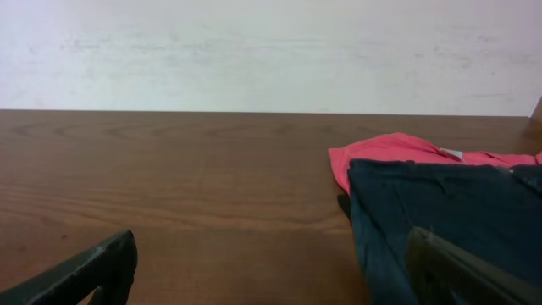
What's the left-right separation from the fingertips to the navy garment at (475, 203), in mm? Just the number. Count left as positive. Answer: -246
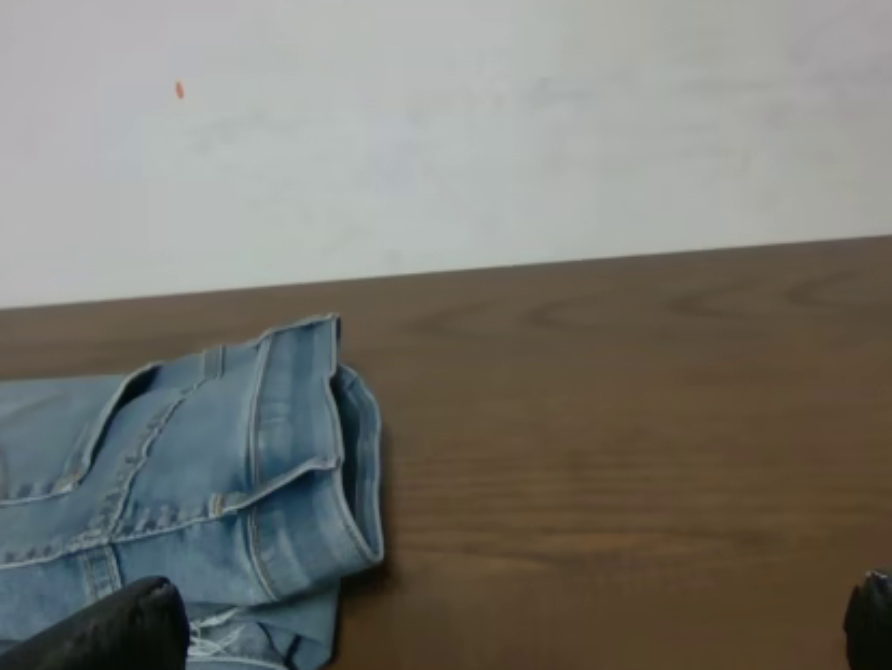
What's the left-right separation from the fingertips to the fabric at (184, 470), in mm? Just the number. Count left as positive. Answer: 134
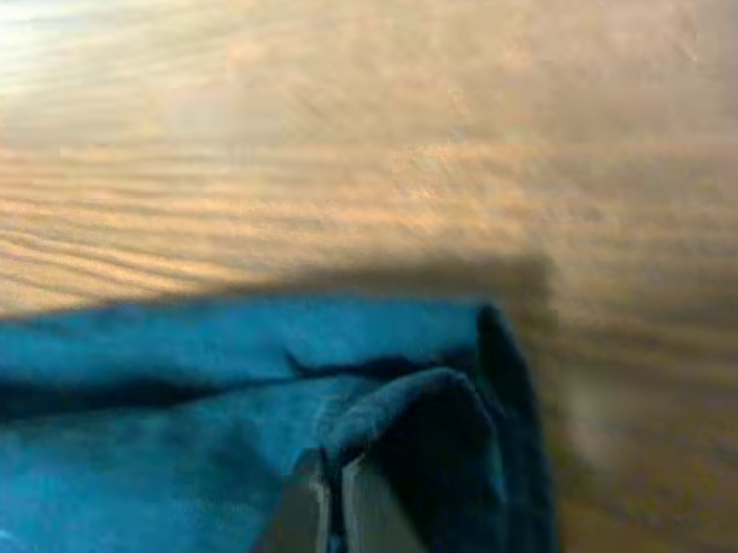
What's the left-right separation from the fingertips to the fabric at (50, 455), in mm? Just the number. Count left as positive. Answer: 86
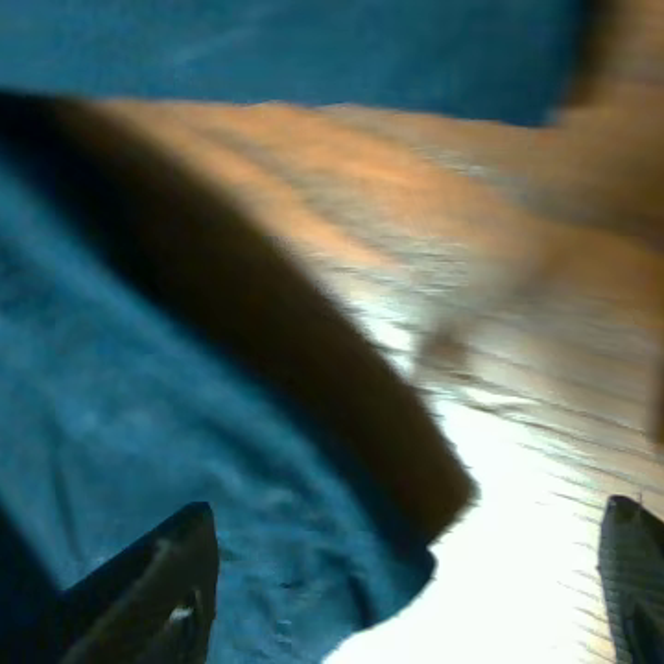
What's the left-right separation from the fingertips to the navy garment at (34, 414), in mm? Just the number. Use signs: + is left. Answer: 107
